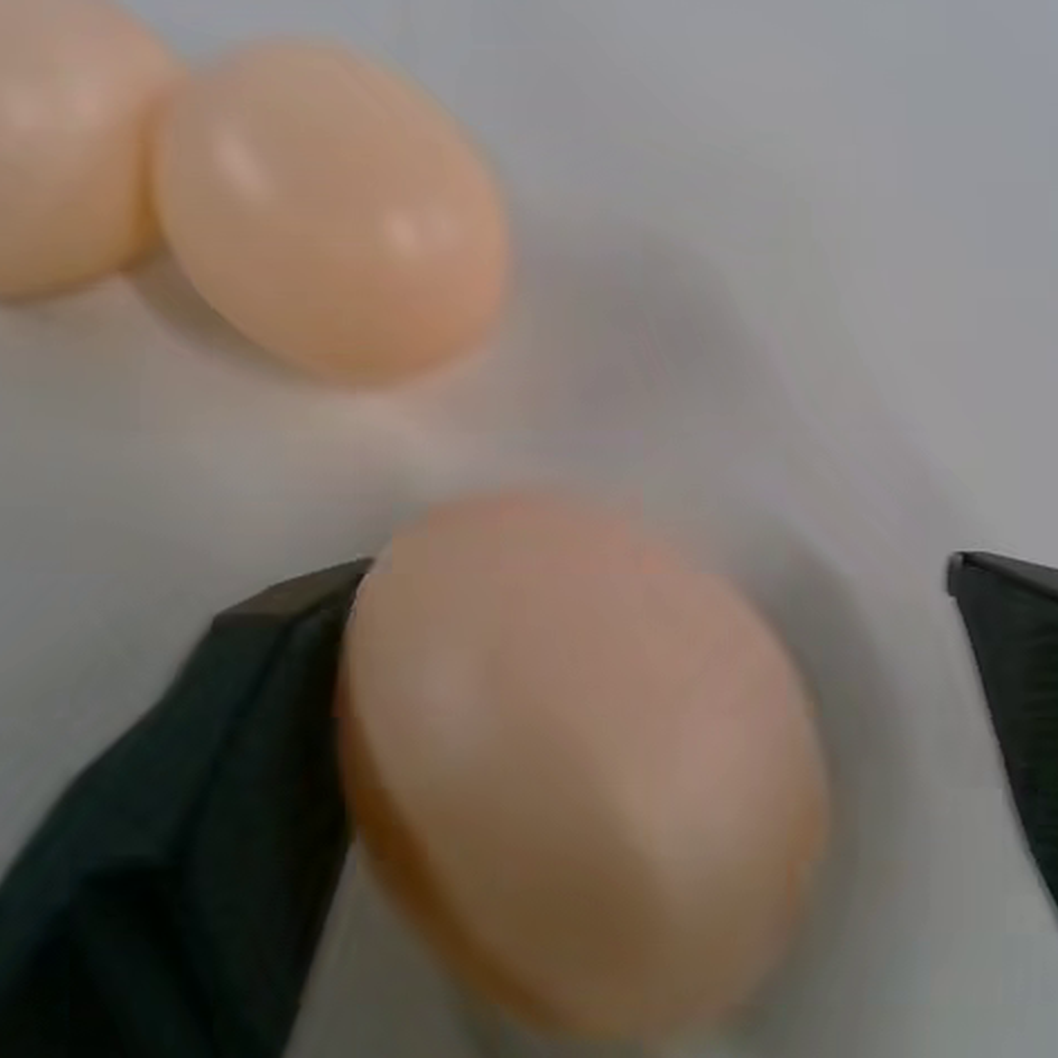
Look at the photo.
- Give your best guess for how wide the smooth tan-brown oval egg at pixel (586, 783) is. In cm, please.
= 4.6
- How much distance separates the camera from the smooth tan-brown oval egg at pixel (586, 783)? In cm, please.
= 6.8
